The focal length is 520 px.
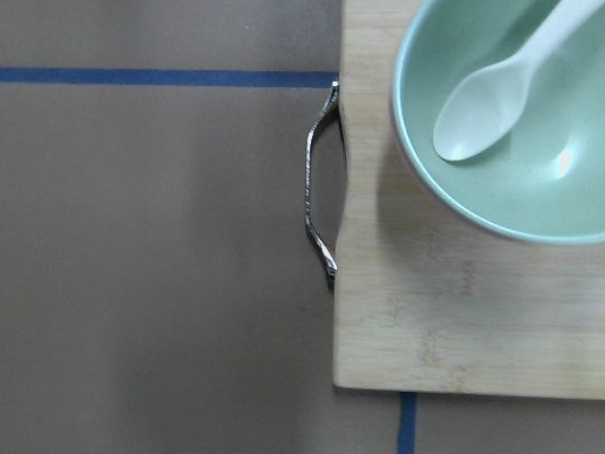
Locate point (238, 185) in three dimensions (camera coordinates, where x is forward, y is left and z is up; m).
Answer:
(0.315, 0.039, 0.025)

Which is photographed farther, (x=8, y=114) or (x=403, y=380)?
(x=8, y=114)

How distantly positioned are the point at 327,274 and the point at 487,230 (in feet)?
0.36

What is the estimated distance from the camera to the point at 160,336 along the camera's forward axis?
1.032ft

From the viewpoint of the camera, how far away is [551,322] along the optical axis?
29.5 cm

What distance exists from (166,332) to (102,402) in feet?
0.19

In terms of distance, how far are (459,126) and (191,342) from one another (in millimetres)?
195

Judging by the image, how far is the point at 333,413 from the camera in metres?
0.31

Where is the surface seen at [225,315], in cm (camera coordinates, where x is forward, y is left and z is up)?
(31.3, 4.6, -5.3)

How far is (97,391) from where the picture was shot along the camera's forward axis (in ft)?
1.03

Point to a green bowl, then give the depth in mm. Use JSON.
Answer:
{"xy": [534, 96], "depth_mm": 278}

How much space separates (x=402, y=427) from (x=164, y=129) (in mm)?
226

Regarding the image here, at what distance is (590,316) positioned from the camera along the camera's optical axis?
11.62 inches

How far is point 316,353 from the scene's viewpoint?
1.016ft

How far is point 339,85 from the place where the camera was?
30.5cm

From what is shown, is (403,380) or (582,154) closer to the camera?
(582,154)

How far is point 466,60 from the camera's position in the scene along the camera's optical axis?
0.27m

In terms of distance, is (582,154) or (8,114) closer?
(582,154)

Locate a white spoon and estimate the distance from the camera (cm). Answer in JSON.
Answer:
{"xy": [501, 109], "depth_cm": 26.4}

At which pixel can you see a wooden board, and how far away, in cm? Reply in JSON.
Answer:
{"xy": [490, 324], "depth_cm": 29.6}
